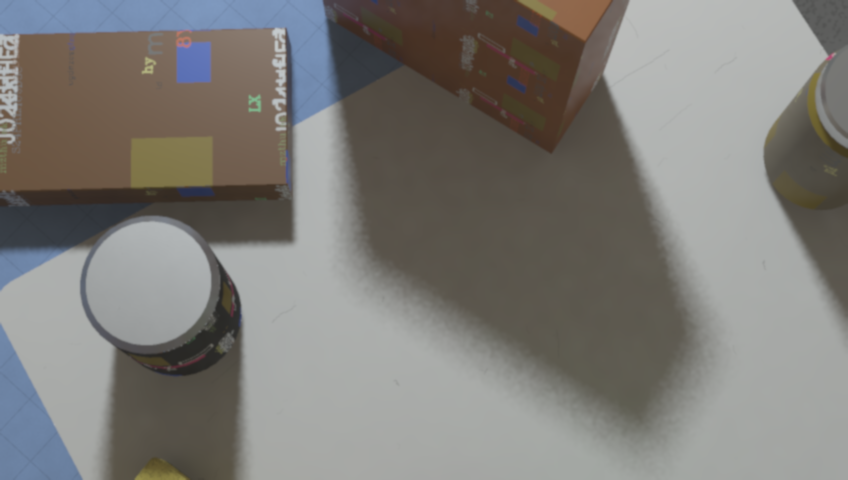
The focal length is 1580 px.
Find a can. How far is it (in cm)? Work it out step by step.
Position in the image: (161, 296)
Edges: (121, 350), (204, 240)
Apparent size = sqrt((204 - 121)^2 + (350 - 240)^2) = 138 px
True size: about 7.2 cm
Depth = focal length * true size / apparent size = 1580 * 7.2 / 138 = 82.4 cm
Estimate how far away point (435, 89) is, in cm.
96.7
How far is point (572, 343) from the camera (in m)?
0.94
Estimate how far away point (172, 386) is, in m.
0.93
